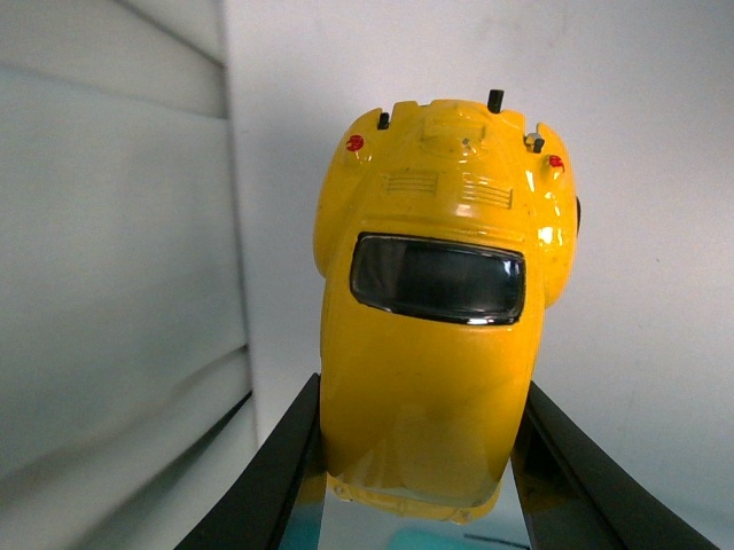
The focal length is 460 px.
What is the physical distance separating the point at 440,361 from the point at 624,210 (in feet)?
0.525

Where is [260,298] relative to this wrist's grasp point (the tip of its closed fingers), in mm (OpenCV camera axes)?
(-70, -12, 162)

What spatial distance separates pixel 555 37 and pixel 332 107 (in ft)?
0.338

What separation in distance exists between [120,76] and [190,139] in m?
0.047

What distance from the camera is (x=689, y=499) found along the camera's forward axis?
0.208 metres

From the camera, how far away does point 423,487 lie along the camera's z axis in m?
0.080

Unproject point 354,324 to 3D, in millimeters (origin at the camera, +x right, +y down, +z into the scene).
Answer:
(-2, 7, 74)

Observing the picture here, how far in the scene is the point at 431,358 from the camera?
71 mm

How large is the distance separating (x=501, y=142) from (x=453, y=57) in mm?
147

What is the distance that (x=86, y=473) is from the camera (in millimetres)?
164

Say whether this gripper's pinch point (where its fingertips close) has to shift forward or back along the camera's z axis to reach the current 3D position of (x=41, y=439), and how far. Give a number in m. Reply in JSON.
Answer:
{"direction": "forward", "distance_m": 0.044}

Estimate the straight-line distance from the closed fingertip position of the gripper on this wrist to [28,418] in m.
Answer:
0.121

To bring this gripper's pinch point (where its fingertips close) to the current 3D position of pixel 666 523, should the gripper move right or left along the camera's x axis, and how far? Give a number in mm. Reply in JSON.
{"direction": "right", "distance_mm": 32}

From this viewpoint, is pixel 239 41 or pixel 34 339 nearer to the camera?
pixel 34 339

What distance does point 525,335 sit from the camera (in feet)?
0.239

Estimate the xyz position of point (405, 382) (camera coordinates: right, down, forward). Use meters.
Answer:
(0.006, 0.016, 0.073)

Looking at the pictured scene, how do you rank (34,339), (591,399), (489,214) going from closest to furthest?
(489,214)
(34,339)
(591,399)

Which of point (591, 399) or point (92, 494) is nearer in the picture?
point (92, 494)

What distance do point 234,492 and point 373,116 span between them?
68mm

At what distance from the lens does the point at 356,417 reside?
7.7 cm

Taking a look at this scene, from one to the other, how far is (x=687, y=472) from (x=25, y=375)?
0.265 metres

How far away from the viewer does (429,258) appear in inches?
2.79

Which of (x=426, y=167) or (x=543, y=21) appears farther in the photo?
(x=543, y=21)

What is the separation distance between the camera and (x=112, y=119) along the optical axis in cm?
17.0

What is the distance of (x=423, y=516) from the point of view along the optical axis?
8.6 cm

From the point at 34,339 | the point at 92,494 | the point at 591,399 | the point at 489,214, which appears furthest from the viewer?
the point at 591,399

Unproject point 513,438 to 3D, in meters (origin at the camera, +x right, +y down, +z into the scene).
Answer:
(0.025, 0.027, 0.078)
